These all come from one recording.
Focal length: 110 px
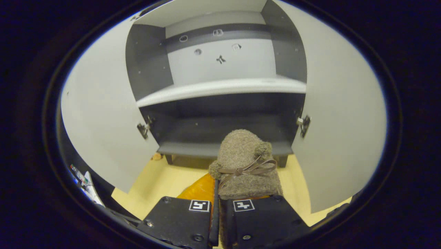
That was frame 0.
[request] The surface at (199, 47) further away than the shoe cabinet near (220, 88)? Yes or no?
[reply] yes
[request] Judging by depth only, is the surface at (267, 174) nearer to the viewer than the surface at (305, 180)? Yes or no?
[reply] yes
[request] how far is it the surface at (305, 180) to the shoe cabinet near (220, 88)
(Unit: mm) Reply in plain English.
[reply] That's roughly 311 mm.
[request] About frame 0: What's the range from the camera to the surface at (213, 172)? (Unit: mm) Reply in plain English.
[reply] Roughly 117 mm from the viewpoint.
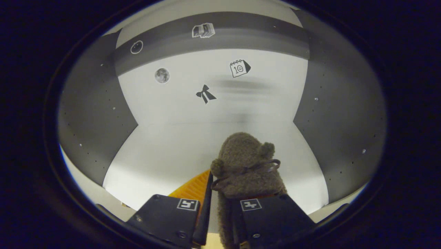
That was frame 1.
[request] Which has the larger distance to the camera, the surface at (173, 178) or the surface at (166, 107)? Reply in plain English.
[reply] The surface at (166, 107) is farther.
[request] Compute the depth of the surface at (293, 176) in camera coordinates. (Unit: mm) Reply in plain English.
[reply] The surface at (293, 176) sits about 155 mm away.
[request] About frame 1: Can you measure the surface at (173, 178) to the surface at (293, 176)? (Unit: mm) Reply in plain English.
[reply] It's about 222 mm.
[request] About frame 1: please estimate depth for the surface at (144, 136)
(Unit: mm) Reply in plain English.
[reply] Estimated at 258 mm.
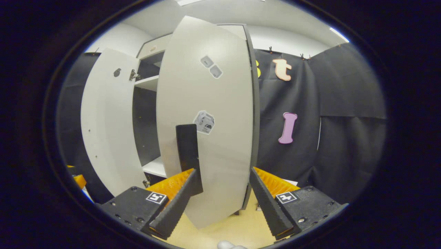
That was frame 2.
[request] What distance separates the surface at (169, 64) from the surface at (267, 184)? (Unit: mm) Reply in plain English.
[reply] I'd say 307 mm.
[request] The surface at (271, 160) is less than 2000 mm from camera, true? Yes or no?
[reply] yes
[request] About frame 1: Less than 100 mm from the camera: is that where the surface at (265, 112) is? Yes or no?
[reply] no
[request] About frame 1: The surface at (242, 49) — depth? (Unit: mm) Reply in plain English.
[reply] About 162 mm.
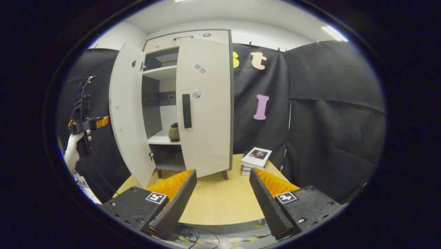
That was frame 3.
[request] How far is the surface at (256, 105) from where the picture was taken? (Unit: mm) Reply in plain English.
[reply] About 1074 mm from the camera.
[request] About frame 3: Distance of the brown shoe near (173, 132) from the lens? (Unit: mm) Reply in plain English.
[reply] That's 542 mm.
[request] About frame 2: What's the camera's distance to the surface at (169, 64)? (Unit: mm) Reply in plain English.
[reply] Somewhere near 195 mm.
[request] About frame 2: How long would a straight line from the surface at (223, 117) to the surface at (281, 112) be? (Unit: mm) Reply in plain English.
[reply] 736 mm
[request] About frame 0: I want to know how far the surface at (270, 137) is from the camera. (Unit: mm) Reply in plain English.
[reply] About 331 mm from the camera.
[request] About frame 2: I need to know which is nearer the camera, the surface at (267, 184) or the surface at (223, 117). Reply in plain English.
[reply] The surface at (267, 184).
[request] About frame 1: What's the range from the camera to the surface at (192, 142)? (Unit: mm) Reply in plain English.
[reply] Maybe 244 mm.
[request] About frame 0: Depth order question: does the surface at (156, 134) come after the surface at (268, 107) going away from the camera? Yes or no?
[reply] no
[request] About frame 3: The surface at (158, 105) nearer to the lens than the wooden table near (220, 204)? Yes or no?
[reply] no
